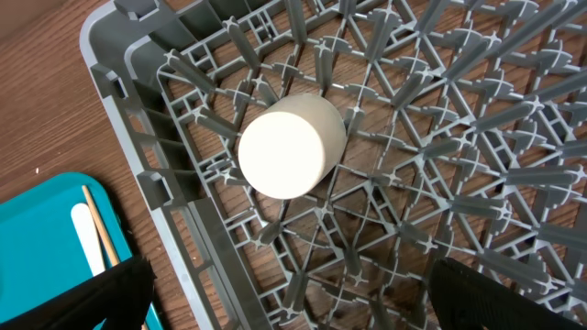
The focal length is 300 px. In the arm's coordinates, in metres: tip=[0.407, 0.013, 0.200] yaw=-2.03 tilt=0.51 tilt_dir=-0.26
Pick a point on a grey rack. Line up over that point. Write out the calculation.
Grey rack: pixel (502, 191)
Spot straight below the gripper: (312, 213)
Error right in the picture: about 0.172 m
Error up in the picture: about 0.024 m
Picture right, in the arm's axes = (cos(yaw), sin(yaw)) = (cos(-2.03), sin(-2.03)) = (-0.443, -0.896)
Picture up, in the arm's axes = (-sin(yaw), cos(yaw)) = (0.896, -0.443)
Move = error right * picture right + error up * picture up = 0.172 * (-0.443, -0.896) + 0.024 * (0.896, -0.443) = (-0.055, -0.165) m
Target = tip + move = (0.407, 0.013) + (-0.055, -0.165) = (0.352, -0.152) m
Length of the move = sqrt((-0.055)^2 + (-0.165)^2) = 0.174 m
Already lined up (within 0.02 m)? 0.174 >= 0.02, so no
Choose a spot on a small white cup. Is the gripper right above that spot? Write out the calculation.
Small white cup: pixel (292, 145)
Spot straight below the gripper: (312, 213)
Error right in the picture: about -0.009 m
Error up in the picture: about 0.052 m
Picture right, in the arm's axes = (cos(yaw), sin(yaw)) = (cos(-2.03), sin(-2.03)) = (-0.443, -0.896)
Picture up, in the arm's axes = (-sin(yaw), cos(yaw)) = (0.896, -0.443)
Move = error right * picture right + error up * picture up = -0.009 * (-0.443, -0.896) + 0.052 * (0.896, -0.443) = (0.051, -0.015) m
Target = tip + move = (0.407, 0.013) + (0.051, -0.015) = (0.458, -0.002) m
Length of the move = sqrt(0.051^2 + (-0.015)^2) = 0.053 m
Lined up (within 0.02 m)? 0.053 >= 0.02, so no
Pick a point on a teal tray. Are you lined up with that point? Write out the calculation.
Teal tray: pixel (43, 262)
Spot straight below the gripper: (312, 213)
Error right in the picture: about -0.297 m
Error up in the picture: about -0.062 m
Picture right, in the arm's axes = (cos(yaw), sin(yaw)) = (cos(-2.03), sin(-2.03)) = (-0.443, -0.896)
Picture up, in the arm's axes = (-sin(yaw), cos(yaw)) = (0.896, -0.443)
Move = error right * picture right + error up * picture up = -0.297 * (-0.443, -0.896) + (-0.062) * (0.896, -0.443) = (0.076, 0.294) m
Target = tip + move = (0.407, 0.013) + (0.076, 0.294) = (0.483, 0.307) m
Length of the move = sqrt(0.076^2 + 0.294^2) = 0.304 m
Lined up (within 0.02 m)? 0.304 >= 0.02, so no
